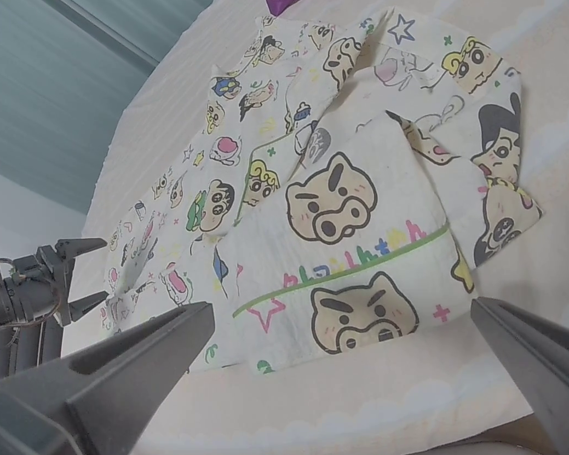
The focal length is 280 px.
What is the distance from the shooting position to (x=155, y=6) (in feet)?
3.856

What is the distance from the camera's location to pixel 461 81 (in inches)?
5.34

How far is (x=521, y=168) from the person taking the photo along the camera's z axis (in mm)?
109

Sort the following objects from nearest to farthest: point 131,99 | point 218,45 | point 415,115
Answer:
point 415,115, point 218,45, point 131,99

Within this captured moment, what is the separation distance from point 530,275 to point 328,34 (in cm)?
26.6

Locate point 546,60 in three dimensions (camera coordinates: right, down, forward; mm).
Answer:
(152, -91, 102)

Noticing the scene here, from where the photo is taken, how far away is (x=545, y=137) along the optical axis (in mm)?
101

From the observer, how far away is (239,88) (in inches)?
14.18

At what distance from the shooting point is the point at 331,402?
0.507 ft

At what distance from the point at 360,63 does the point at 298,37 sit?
130mm

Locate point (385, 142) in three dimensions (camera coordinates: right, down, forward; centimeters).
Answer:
(4.8, -4.0, 12.6)

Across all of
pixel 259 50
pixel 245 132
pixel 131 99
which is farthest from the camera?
pixel 131 99

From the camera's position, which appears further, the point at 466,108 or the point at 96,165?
the point at 96,165

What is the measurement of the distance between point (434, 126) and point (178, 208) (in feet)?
1.066

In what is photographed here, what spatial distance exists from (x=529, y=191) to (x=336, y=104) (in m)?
0.163

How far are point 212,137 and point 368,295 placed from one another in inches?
12.27

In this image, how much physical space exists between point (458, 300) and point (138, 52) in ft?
6.111

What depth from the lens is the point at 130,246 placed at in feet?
1.585

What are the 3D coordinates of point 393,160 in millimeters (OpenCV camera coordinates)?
(52, -31, 125)

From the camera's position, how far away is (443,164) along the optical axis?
0.116 meters

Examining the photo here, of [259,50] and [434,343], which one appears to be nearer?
[434,343]

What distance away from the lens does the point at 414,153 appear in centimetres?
12.2

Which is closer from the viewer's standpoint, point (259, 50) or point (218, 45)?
point (259, 50)
